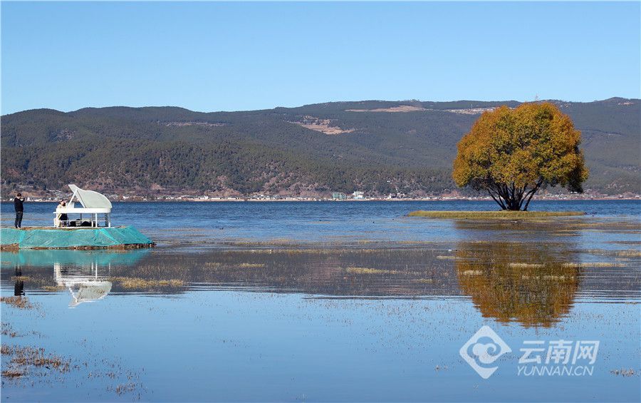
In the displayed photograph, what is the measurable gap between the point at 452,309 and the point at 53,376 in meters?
12.1

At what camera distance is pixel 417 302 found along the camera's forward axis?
87.7 ft

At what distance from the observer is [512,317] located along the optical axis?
75.3 ft

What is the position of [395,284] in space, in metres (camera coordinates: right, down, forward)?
(2.71, 2.98, 31.62)

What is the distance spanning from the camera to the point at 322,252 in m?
47.8

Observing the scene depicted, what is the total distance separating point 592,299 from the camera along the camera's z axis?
27.0m

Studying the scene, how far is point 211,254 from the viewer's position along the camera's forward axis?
46188 millimetres

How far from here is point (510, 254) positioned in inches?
1801

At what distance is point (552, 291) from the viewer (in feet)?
94.7

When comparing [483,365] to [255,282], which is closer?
[483,365]

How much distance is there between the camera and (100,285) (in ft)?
101

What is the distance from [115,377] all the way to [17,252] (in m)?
32.7

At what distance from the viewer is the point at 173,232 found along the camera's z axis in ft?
244

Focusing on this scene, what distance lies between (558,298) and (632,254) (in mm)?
19972

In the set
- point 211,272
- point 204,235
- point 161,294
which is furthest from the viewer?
point 204,235

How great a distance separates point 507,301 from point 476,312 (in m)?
2.44

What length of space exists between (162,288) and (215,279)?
3519mm

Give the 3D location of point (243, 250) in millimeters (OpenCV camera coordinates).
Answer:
(-4335, 2782, 49719)

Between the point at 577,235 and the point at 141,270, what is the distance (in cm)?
4115

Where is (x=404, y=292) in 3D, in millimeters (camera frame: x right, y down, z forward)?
(2796, 3023, 29344)

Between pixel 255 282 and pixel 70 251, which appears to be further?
pixel 70 251

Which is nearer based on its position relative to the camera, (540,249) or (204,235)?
(540,249)

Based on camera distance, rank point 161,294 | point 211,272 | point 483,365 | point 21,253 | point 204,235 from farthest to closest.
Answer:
point 204,235 → point 21,253 → point 211,272 → point 161,294 → point 483,365
